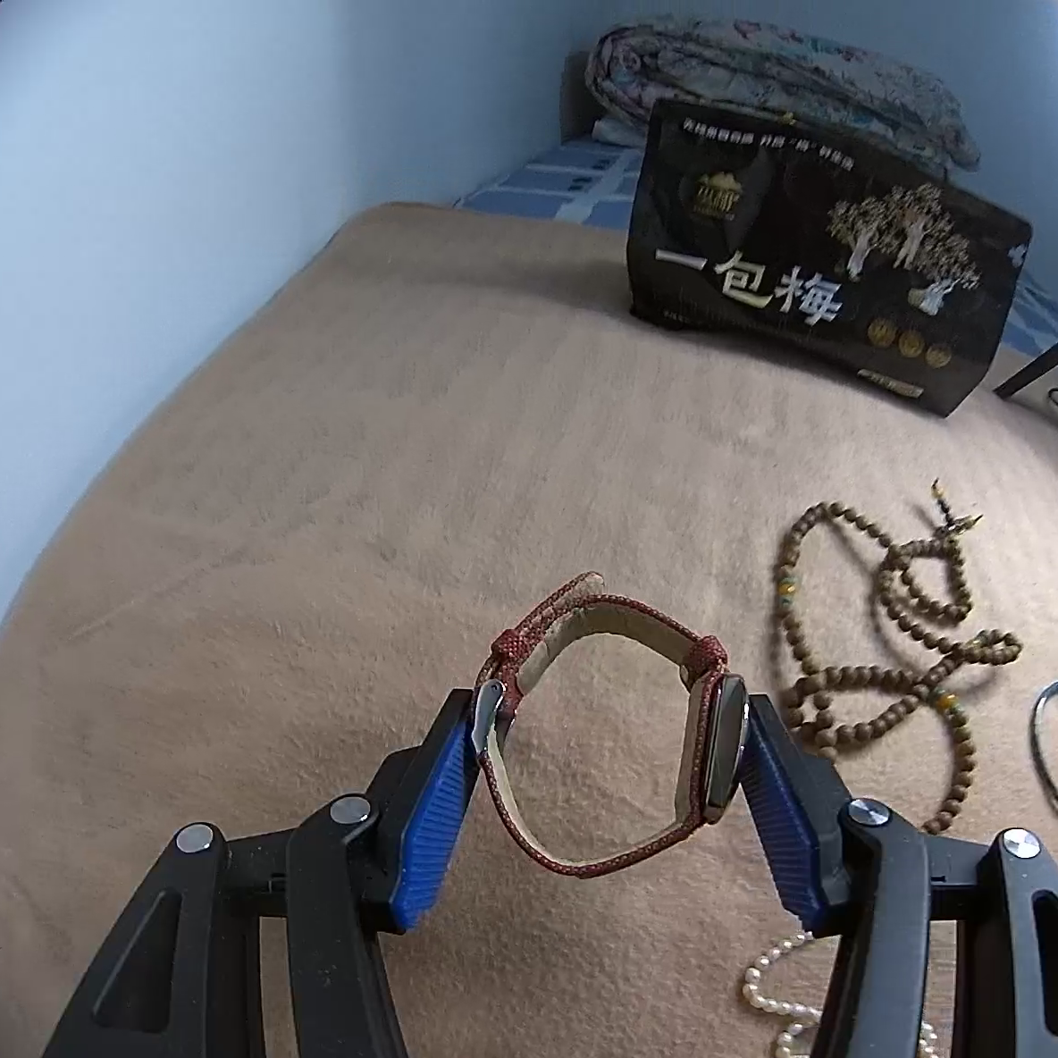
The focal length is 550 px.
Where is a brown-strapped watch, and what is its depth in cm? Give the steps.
Location: (580, 610)
Edges: (488, 788), (726, 654)
Apparent span = √((726 - 488)² + (788 - 654)²) = 273 px
True span ≈ 5.7 cm
Depth = focal length × true span / apparent span = 550 × 5.7 / 273 = 11.5 cm
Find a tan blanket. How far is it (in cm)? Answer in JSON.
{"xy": [446, 425], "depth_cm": 23.6}
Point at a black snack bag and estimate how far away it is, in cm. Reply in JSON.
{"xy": [803, 236], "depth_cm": 25.5}
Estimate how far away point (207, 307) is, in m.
0.254
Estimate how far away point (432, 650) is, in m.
0.171
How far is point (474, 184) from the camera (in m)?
0.553
